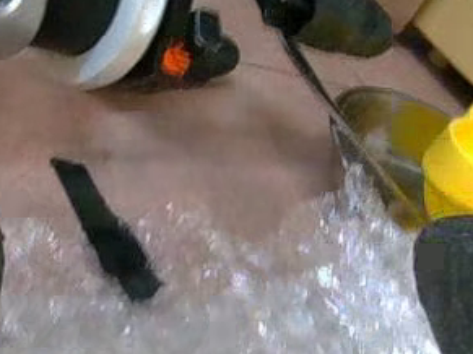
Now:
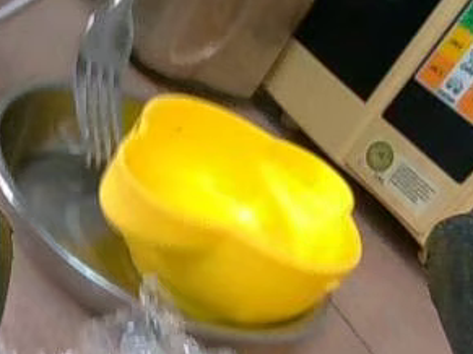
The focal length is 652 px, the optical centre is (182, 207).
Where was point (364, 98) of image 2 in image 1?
out of view
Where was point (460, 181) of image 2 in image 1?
out of view
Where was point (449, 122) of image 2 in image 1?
out of view
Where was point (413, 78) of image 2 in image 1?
out of view
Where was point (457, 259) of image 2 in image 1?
on the gripper
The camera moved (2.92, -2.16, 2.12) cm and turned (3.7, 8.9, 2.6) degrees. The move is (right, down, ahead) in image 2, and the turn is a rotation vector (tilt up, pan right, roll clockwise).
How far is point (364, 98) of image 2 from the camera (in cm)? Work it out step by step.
Match in image 1: out of view, so can't triangulate
Estimated depth ≈ 44.2 cm
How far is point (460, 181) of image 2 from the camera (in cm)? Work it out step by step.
Match in image 1: out of view, so can't triangulate
Estimated depth ≈ 39.6 cm
